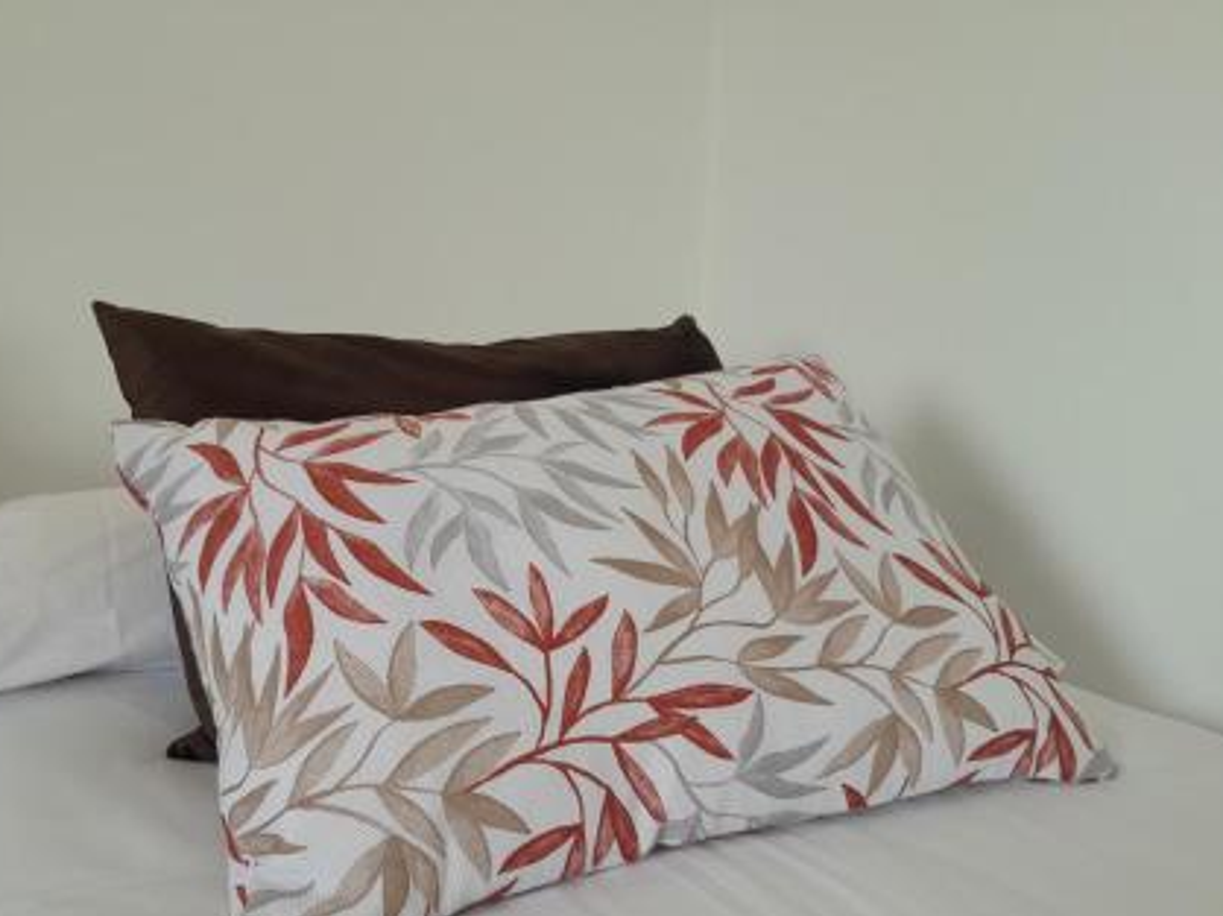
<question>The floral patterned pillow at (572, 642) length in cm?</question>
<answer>45</answer>
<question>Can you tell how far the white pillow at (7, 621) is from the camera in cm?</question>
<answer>136</answer>
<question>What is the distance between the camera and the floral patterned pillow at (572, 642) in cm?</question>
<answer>113</answer>
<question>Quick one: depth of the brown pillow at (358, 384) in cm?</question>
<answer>135</answer>
